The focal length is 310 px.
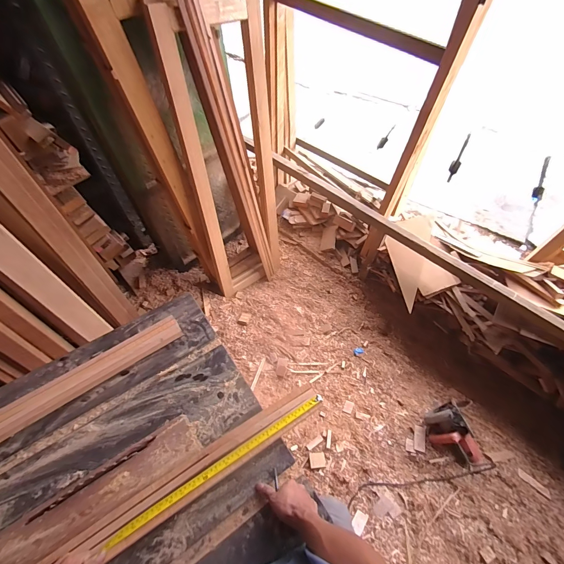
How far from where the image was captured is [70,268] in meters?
1.272

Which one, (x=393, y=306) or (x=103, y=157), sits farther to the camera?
(x=393, y=306)

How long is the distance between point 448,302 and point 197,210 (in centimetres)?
126.5

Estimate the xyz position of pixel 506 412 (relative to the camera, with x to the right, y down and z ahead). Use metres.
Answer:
(1.062, 0.617, 1.462)

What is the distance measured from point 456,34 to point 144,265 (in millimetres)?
1791

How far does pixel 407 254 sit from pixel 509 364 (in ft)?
2.175

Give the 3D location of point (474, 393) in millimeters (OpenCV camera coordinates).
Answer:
(969, 562, 1555)

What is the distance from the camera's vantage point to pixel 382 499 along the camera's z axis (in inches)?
47.58

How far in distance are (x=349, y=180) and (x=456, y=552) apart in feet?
5.882

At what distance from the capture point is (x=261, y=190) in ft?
5.257

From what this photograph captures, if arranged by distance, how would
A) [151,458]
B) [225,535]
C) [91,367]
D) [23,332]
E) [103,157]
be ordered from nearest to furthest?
[225,535], [151,458], [91,367], [23,332], [103,157]

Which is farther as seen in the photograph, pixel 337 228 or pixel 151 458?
pixel 337 228

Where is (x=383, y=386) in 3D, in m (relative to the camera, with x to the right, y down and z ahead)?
(0.489, 0.506, 1.495)

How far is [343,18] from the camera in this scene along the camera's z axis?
152.1 centimetres

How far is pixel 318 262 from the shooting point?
202.8 centimetres

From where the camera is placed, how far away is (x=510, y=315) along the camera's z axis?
132.4 cm

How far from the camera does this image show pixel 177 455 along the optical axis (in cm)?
70.5

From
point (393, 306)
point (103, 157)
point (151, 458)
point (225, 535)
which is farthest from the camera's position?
point (393, 306)

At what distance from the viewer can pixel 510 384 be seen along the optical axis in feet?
4.678

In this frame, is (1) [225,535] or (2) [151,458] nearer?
(1) [225,535]

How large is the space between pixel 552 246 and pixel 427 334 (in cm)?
67.7

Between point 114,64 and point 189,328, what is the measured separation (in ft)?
2.885

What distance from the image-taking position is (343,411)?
4.644 feet
